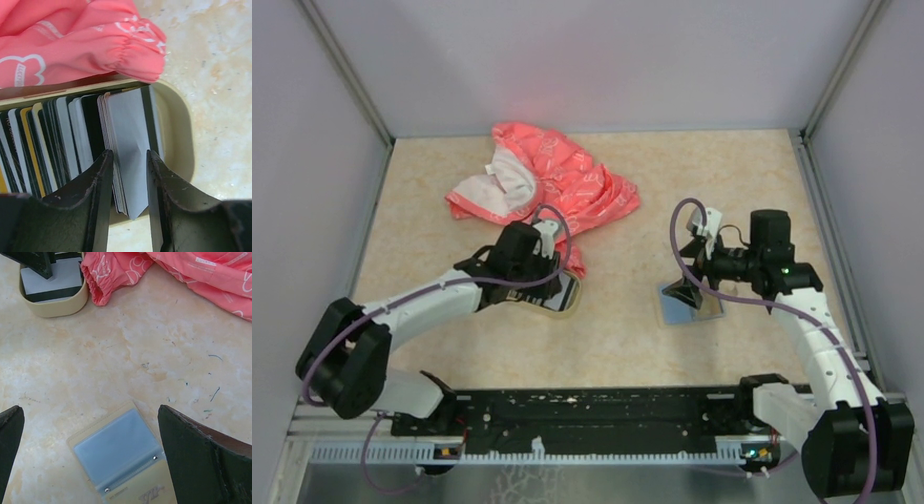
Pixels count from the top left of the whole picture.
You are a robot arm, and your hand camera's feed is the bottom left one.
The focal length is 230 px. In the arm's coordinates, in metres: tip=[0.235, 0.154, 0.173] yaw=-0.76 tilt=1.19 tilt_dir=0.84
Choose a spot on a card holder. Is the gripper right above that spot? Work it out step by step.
Card holder: pixel (121, 457)
Where the gripper would land: (100, 433)
Error right in the image ≈ 0.025 m
Error up in the image ≈ -0.030 m
Image right, in the arm's axes = (cos(yaw), sin(yaw)) = (cos(-0.76), sin(-0.76)) = (0.725, -0.689)
Image up, in the arm's axes = (-sin(yaw), cos(yaw)) = (0.689, 0.725)
Move = error right * image right + error up * image up = 0.025 * (0.725, -0.689) + (-0.030) * (0.689, 0.725) = (-0.003, -0.039) m
Target = tip + move = (0.235, 0.154) + (-0.003, -0.039) = (0.232, 0.115) m
Distance to move = sqrt((-0.003)^2 + (-0.039)^2) = 0.039 m
Lined up (within 0.02 m)? 0.039 >= 0.02, so no
